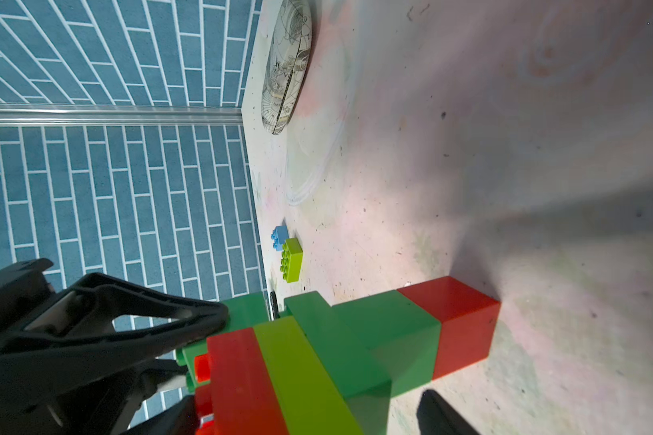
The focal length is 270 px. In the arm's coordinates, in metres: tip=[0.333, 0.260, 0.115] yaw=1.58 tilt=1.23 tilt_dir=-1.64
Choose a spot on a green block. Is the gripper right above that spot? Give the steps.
Green block: at (332, 374)
Spot straight below the gripper: (513, 334)
Offset right in the picture ~ 0.002 m
Offset up in the picture ~ 0.011 m (measured in the arm's xy plane; from this camera angle, the point appears below the landing spot)
Picture right, in the arm's axes = (cos(yaw), sin(yaw)) = (cos(1.58), sin(1.58)) = (-0.009, 1.000)
Picture up, in the arm's axes = (-sin(yaw), cos(yaw)) = (-1.000, -0.009)
Move = offset right * picture right + offset up * picture up = 0.002 * (-0.009, 1.000) + 0.011 * (-1.000, -0.009) = (-0.011, 0.002) m
New position = tip + move = (0.333, 0.260) + (-0.011, 0.002) = (0.322, 0.262) m
Length of the move = sqrt((-0.011)**2 + 0.002**2) = 0.011 m
Lined up (within 0.02 m)? 0.011 < 0.02, so yes
